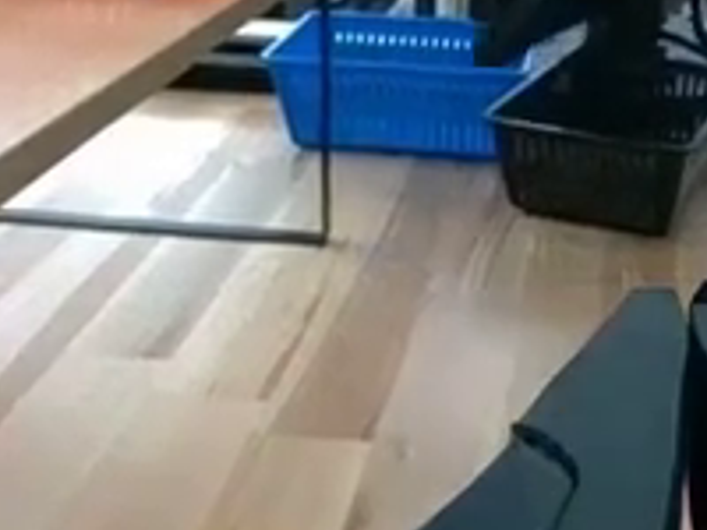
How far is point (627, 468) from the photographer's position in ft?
0.223

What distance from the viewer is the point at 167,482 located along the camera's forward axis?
0.410 m

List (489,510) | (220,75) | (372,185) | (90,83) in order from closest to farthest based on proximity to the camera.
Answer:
1. (489,510)
2. (90,83)
3. (372,185)
4. (220,75)

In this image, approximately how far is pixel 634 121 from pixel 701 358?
628 mm

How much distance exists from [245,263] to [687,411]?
18.93 inches

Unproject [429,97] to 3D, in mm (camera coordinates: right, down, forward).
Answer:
(45, -96, 656)

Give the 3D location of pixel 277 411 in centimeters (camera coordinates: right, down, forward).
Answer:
(-2.5, 5.3, 44.3)

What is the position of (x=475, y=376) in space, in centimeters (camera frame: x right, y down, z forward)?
(4.9, 4.4, 45.8)

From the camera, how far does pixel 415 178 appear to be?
64.3 cm

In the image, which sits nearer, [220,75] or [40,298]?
[40,298]

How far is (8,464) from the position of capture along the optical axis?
0.424m

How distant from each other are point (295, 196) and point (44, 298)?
0.148 meters

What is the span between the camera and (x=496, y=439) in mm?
417

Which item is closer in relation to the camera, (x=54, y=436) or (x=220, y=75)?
(x=54, y=436)

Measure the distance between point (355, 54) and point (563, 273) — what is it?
243mm

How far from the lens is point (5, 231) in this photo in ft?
1.963

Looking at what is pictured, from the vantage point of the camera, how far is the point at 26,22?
40.5 centimetres

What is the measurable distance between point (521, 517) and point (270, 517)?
33.3 centimetres

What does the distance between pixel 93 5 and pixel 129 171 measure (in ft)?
0.810

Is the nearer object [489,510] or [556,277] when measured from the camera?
[489,510]

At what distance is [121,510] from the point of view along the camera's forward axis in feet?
1.305

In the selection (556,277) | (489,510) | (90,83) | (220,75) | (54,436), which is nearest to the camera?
(489,510)

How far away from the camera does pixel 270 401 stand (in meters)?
0.451
